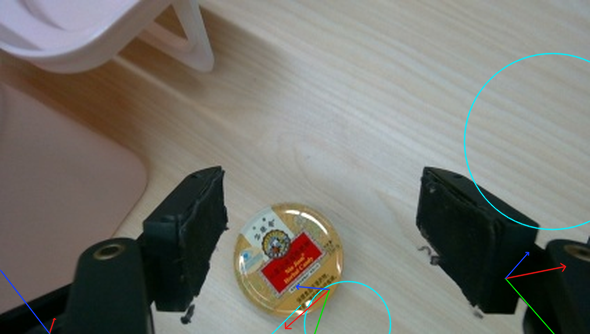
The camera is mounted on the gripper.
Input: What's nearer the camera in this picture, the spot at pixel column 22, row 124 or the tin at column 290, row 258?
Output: The tin at column 290, row 258
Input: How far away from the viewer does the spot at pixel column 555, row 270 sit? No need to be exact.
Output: 6 cm
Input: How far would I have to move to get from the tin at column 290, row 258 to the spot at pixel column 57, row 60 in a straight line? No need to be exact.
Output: 15 cm
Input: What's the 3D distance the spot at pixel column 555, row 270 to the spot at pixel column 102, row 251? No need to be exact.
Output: 9 cm
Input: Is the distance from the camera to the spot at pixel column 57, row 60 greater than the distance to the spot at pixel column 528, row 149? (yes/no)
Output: No
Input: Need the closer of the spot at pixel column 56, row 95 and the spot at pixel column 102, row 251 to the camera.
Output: The spot at pixel column 102, row 251
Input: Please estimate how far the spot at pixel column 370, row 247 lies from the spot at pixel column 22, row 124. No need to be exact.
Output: 28 cm
